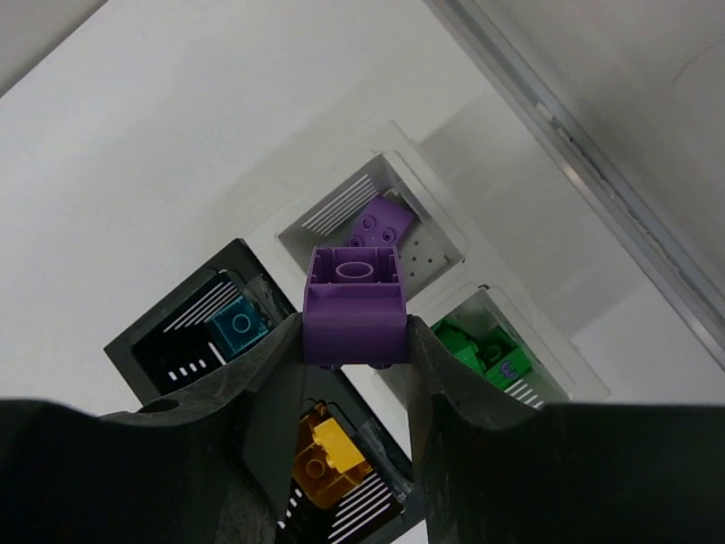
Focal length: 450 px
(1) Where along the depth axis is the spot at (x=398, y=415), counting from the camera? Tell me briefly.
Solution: Looks like 0.242m.
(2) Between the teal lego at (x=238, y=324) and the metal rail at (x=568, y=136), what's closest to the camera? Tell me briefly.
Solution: the teal lego
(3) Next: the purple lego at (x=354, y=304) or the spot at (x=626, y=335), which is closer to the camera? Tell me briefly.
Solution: That would be the purple lego at (x=354, y=304).
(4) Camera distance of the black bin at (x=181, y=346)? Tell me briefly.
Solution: Its depth is about 0.311m.
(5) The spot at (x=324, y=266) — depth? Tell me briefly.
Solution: Depth: 0.171m.
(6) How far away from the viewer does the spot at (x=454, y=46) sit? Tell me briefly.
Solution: Maybe 0.365m.
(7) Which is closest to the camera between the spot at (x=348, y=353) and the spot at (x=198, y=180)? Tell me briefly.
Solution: Looks like the spot at (x=348, y=353).
